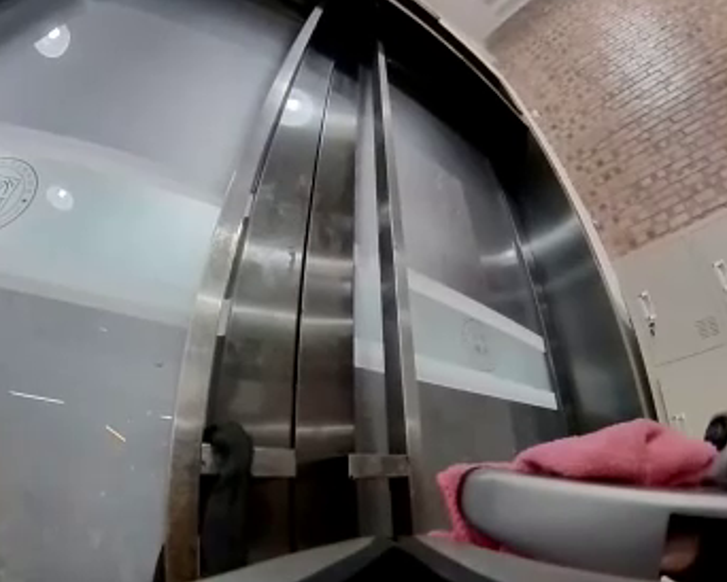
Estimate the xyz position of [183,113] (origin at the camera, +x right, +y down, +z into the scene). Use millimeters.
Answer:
(-291, -309, 497)

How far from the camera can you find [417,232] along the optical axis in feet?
2.459

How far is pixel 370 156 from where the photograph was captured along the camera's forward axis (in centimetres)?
73.1

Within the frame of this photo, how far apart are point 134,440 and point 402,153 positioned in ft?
2.930

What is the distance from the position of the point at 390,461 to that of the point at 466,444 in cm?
29.6

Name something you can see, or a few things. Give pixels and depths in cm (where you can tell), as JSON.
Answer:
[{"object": "brick wall", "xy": [683, 77]}, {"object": "cloth", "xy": [619, 459], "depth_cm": 8.5}]

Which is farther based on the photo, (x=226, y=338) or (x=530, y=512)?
(x=226, y=338)

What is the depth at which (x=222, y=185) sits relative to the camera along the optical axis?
1.526 ft

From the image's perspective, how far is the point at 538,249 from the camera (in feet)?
3.636

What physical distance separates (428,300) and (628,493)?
0.595 meters

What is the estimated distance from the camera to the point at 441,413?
52.8cm

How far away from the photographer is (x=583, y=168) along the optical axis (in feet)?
5.303

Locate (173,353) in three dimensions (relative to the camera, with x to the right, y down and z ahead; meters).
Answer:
(-0.207, 0.059, 0.317)

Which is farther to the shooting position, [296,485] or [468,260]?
[468,260]

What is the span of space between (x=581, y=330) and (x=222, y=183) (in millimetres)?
1018

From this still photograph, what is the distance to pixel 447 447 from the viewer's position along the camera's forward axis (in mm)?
498

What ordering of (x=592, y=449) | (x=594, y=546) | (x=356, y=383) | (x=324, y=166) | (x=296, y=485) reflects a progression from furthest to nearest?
(x=324, y=166) > (x=356, y=383) > (x=296, y=485) > (x=592, y=449) > (x=594, y=546)

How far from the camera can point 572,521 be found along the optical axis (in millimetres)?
71
